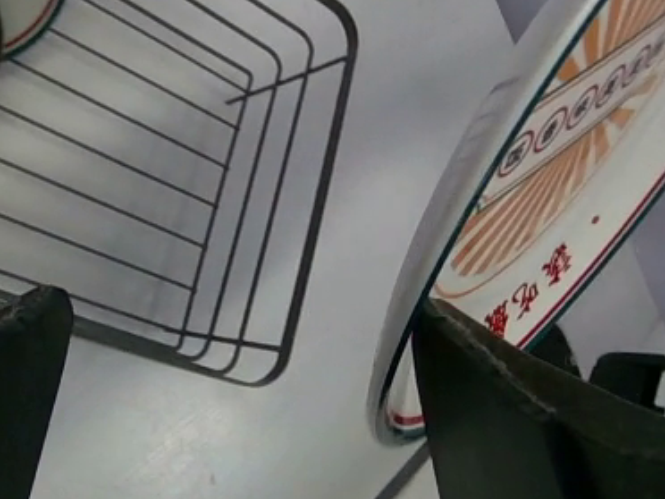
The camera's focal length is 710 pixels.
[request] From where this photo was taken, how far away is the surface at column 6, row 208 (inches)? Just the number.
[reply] 15.7
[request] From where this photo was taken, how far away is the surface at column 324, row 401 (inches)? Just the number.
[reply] 21.4
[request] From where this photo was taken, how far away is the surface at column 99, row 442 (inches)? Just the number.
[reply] 16.6
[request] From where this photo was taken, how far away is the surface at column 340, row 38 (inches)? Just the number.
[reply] 23.6
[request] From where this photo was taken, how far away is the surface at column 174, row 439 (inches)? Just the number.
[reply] 18.0
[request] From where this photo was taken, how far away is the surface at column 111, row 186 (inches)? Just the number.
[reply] 17.5
